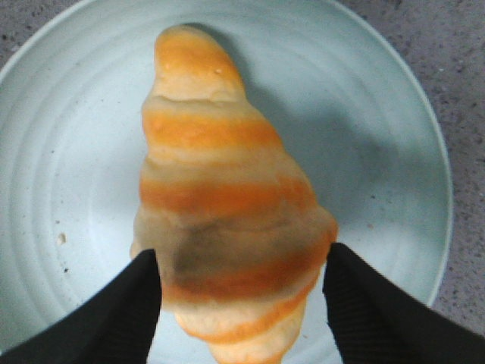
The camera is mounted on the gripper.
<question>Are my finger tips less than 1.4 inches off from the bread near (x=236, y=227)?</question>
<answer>yep</answer>
